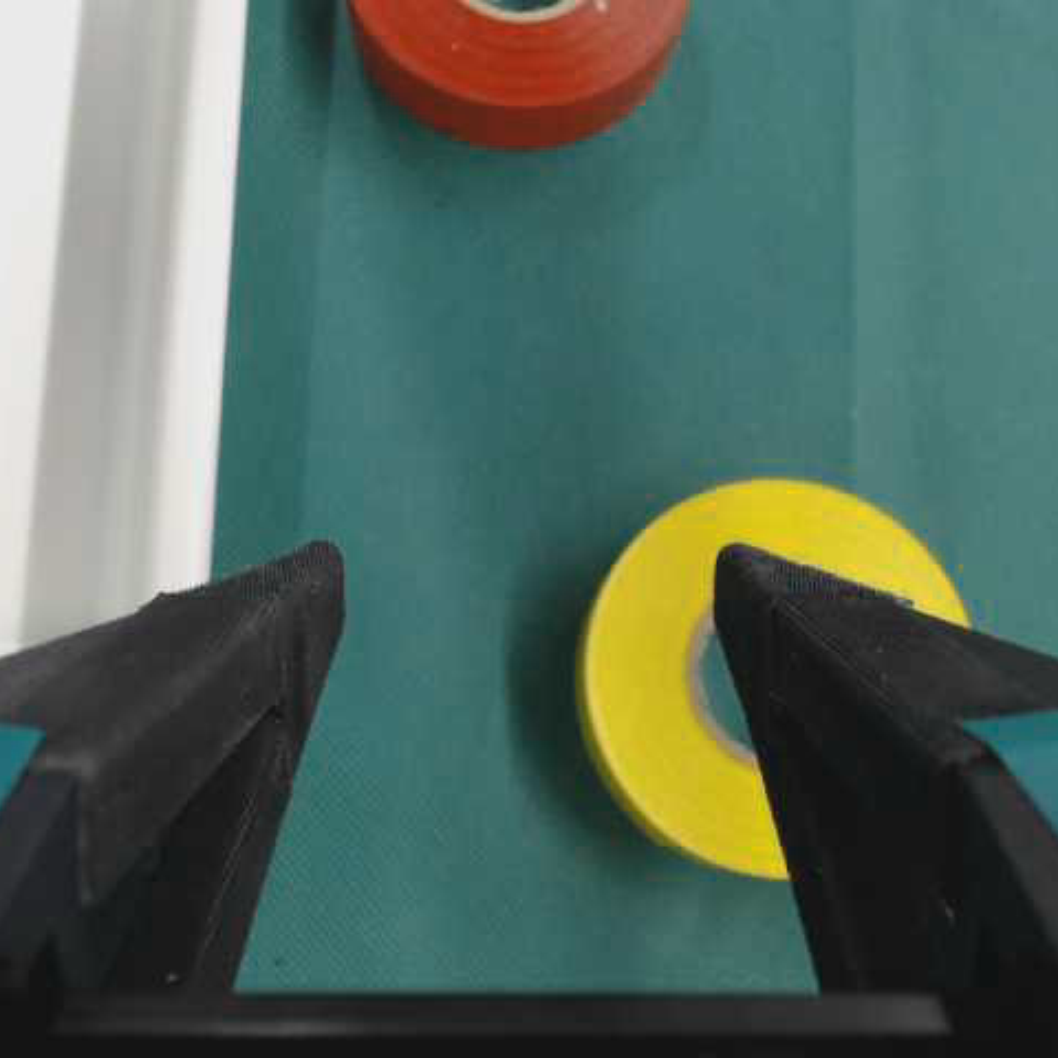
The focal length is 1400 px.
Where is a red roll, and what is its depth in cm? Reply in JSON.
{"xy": [497, 78], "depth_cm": 28.4}
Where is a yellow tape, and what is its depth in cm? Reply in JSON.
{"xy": [693, 787], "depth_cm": 25.4}
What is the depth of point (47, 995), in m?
0.089
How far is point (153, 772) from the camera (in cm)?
10.6
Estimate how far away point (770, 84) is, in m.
0.306
